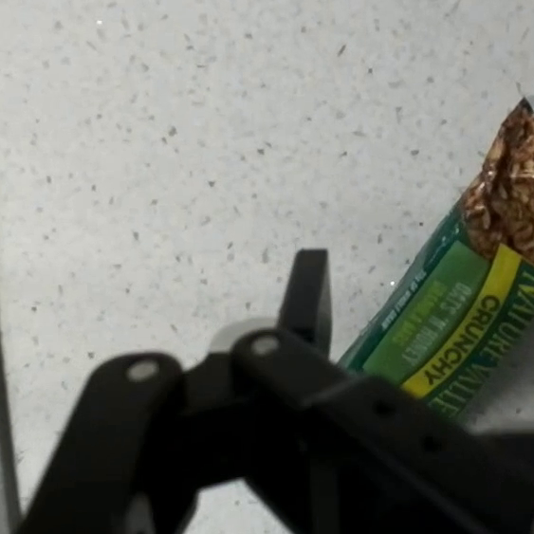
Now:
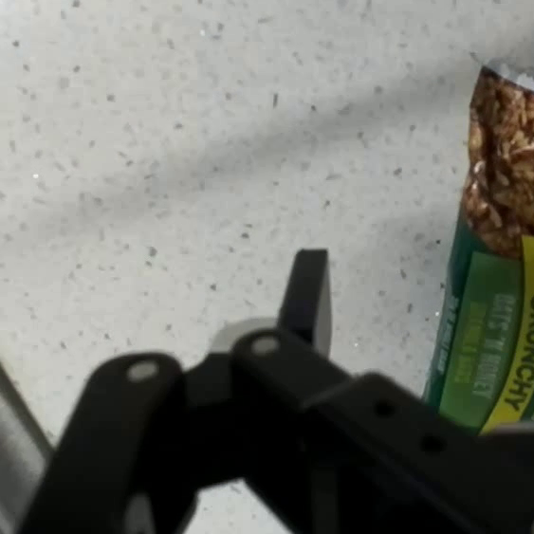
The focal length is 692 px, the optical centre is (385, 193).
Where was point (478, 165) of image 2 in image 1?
[490, 173]
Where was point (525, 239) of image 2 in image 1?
[501, 247]
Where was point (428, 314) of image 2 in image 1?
[384, 280]
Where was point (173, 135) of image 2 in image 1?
[240, 41]
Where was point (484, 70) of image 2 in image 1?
[523, 101]
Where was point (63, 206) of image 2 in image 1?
[111, 59]
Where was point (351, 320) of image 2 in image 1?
hidden
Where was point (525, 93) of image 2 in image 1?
out of view
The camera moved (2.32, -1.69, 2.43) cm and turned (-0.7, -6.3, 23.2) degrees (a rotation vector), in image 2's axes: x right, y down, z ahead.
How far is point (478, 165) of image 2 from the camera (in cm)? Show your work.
In image 1: (490, 173)
Lens distortion: small
With the camera's turn undone = (490, 173) rotated by (0.7, 6.3, -23.2) degrees = (549, 108)
Disparity in x = 549 - 478 = 71 px
Pixels from centre = 549 - 385 = 164 px
Depth = (focal length × move right - pixels from centre × move ahead) / disparity = (692 × 2.32 - 164 × 2.43) / 71 = (1605.44 - 398.52) / 71 = 1206.92 / 71 = 17.0 cm
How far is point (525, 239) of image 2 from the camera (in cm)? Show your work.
In image 1: (501, 247)
Lens distortion: small
With the camera's turn undone = (501, 247) rotated by (0.7, 6.3, -23.2) degrees = (590, 173)
Disparity in y = 173 - 239 = -66 px
Pixels from centre = 173 - 193 = -20 px
Depth = (focal length × move down - pixels from centre × move ahead) / disparity = (692 × (-1.69) - (-20) × 2.43) / (-66) = (-1169.48 - (-48.6)) / (-66) = -1120.88 / (-66) = 17.0 cm
